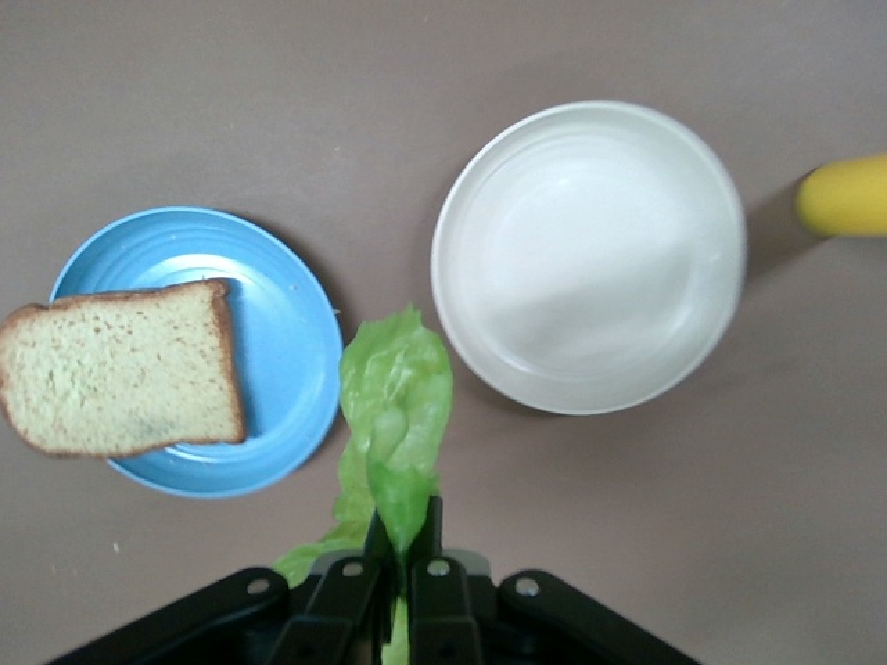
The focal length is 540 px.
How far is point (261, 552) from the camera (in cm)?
41.5
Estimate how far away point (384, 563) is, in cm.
12.6
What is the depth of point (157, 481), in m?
0.380
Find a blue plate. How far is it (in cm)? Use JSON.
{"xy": [287, 338], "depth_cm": 37.1}
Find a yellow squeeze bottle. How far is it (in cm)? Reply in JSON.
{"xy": [841, 197], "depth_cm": 31.7}
